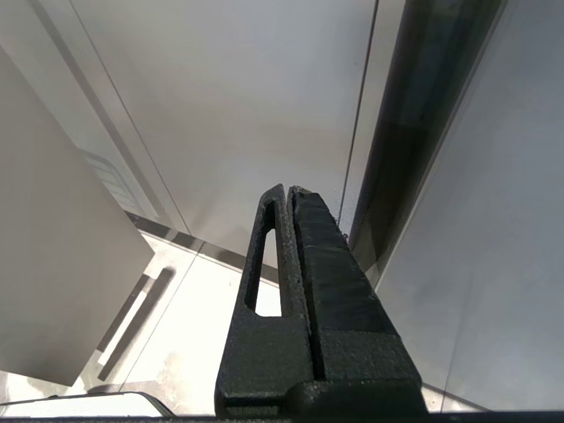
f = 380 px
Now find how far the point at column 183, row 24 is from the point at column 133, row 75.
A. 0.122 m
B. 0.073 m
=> A.
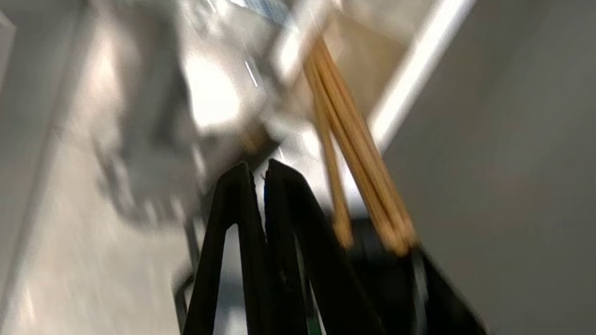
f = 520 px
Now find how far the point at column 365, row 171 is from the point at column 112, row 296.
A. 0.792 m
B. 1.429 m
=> A.
